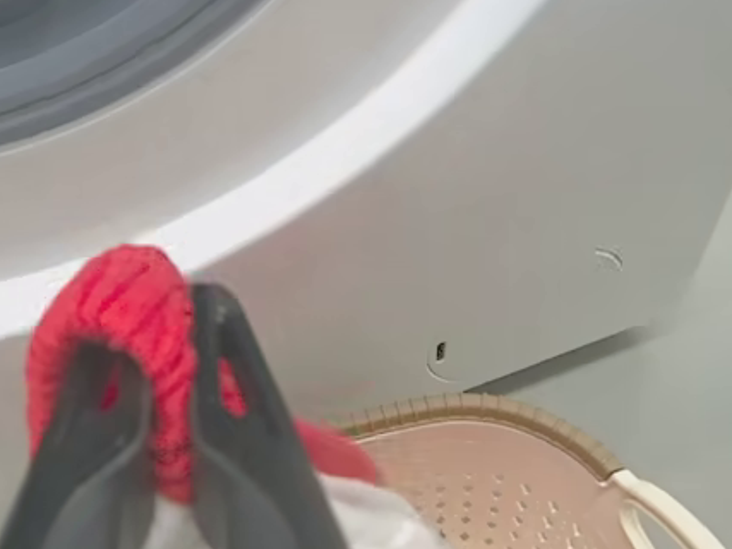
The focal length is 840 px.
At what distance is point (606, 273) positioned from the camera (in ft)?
1.489

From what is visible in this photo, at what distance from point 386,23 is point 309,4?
30mm

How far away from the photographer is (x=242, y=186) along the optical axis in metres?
0.307

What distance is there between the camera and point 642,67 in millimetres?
332

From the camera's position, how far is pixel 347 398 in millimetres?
443

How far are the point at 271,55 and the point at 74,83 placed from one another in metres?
0.066

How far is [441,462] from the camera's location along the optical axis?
37.1 centimetres

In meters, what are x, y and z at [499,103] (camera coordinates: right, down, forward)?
(0.046, -0.059, 0.311)

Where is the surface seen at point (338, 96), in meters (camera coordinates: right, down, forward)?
(-0.009, -0.061, 0.297)

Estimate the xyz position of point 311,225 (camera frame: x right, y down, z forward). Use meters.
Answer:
(-0.021, -0.017, 0.318)

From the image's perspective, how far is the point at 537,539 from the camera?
399 millimetres

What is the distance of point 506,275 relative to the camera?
0.413m

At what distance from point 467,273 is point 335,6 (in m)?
0.161

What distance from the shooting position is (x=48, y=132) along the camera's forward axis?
25.5 centimetres

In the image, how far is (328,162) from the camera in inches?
12.03

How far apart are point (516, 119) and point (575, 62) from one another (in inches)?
1.09

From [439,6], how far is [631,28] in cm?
7.2
